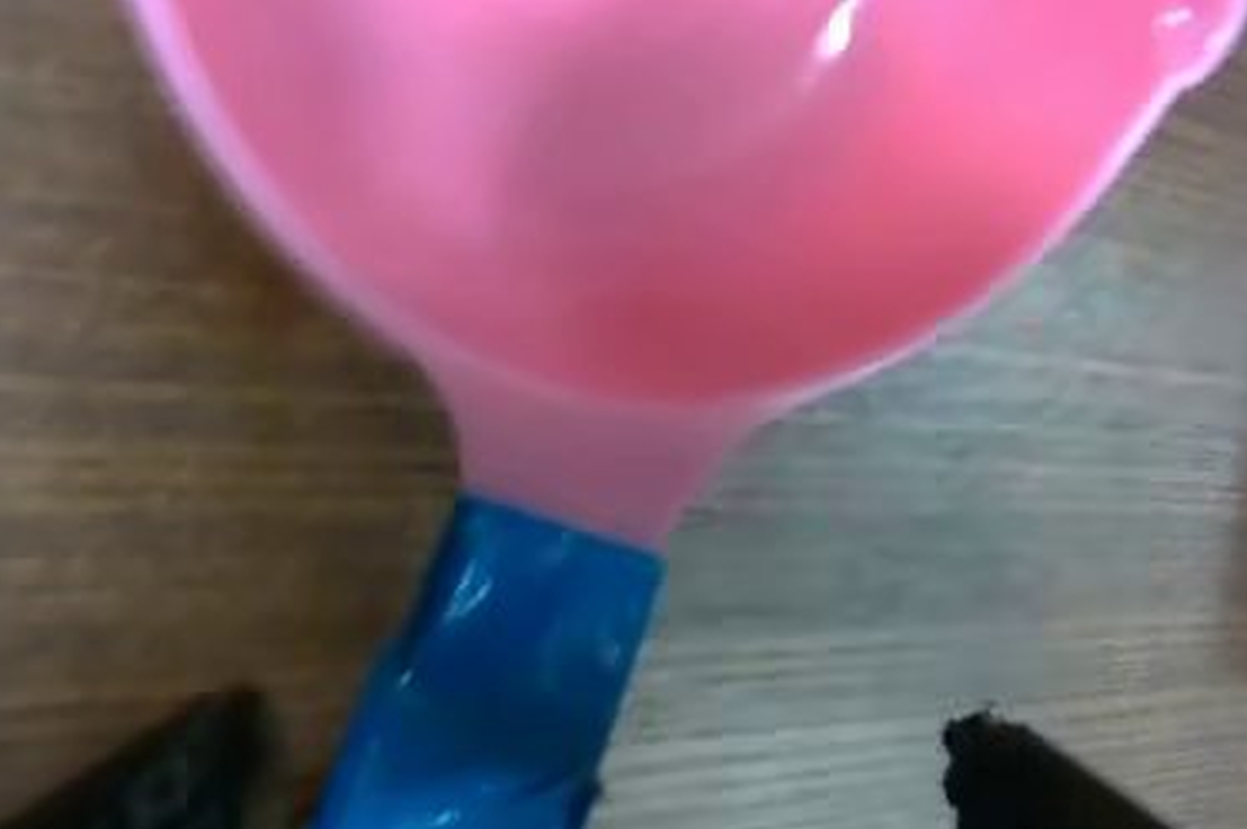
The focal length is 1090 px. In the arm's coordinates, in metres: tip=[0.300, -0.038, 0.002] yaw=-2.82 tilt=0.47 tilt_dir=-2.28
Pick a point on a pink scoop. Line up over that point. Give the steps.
Pink scoop: pixel (670, 68)
Going straight down, the gripper lands at: (539, 679)
Error right in the picture ≈ 0.008 m
Error up in the picture ≈ 0.059 m
Picture right, in the arm's axes = (cos(yaw), sin(yaw)) = (cos(-2.82), sin(-2.82)) = (-0.949, -0.316)
Picture up, in the arm's axes = (-sin(yaw), cos(yaw)) = (0.316, -0.949)
Move = error right · picture right + error up · picture up = 0.008 · (-0.949, -0.316) + 0.059 · (0.316, -0.949) = (0.011, -0.059) m
New position = tip + move = (0.300, -0.038) + (0.011, -0.059) = (0.311, -0.097) m
Distance to move = √(0.011² + (-0.059)²) = 0.060 m
Lined up before the move (within 0.02 m)? 0.060 ≥ 0.02, so no
